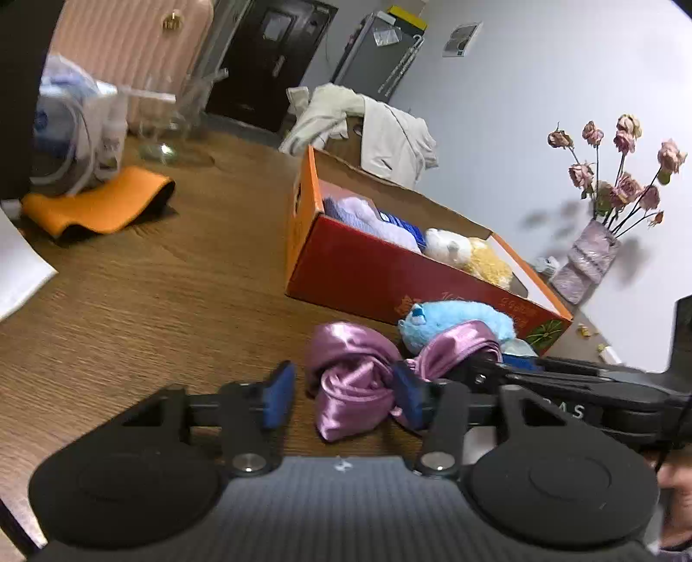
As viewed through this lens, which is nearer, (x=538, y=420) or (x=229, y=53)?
(x=538, y=420)

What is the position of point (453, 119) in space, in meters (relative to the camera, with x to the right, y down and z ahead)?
(0.653, -1.019, 1.669)

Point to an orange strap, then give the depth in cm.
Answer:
(100, 202), 20.7 cm

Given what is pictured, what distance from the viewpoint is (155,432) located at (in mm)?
63

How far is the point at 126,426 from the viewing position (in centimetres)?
6.4

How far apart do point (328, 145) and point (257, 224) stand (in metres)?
0.866

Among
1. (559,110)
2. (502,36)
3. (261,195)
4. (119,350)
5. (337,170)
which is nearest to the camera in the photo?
(119,350)

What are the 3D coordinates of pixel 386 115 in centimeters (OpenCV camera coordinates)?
(14.9, -63.1, 104.7)

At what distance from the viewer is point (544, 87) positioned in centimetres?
102.0

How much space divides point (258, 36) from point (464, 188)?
3.827 metres

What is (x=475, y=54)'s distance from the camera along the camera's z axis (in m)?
1.532

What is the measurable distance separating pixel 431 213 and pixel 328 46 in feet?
14.498

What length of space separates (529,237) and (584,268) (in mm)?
374

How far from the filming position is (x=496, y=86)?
1328 mm

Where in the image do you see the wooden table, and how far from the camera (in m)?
[164,276], 0.195 m

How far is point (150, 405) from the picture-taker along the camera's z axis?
0.262 feet

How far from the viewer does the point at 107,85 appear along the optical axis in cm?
24.7

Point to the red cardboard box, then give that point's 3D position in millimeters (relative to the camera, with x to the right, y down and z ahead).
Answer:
[381, 276], at (26, -9, 235)

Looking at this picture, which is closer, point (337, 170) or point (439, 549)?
point (439, 549)

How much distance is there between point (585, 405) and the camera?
0.107m

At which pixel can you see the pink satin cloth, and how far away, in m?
(358, 381), 0.156 m
